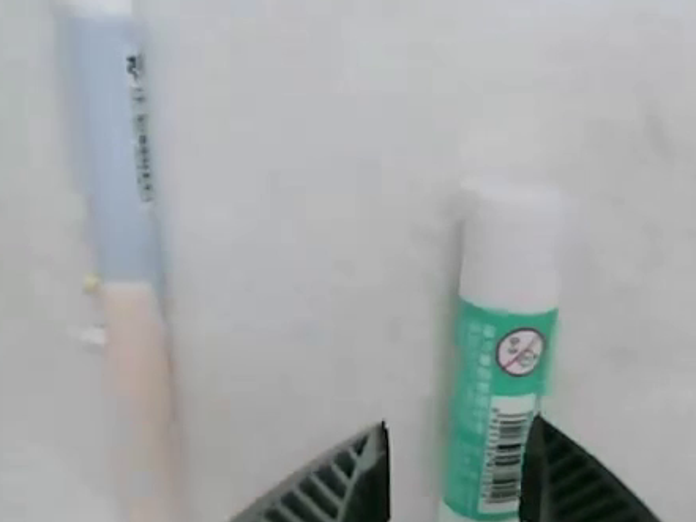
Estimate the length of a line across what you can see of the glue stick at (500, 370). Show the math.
Actual size ≈ 1.9 cm
Opposite edges: (456, 367), (547, 375)
Size in the image = √((547 − 456)² + (375 − 367)²) = 91 px
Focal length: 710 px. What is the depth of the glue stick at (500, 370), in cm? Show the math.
Depth = focal length × actual size ÷ size in the image = 710 × 1.9 ÷ 91 = 14.8 cm
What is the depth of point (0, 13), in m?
0.13
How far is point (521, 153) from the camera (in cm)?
14.1
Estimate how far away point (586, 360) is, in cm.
15.7
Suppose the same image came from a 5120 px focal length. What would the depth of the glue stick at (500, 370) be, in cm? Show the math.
Depth = focal length × actual size ÷ size in the image = 5120 × 1.9 ÷ 91 = 106.9 cm
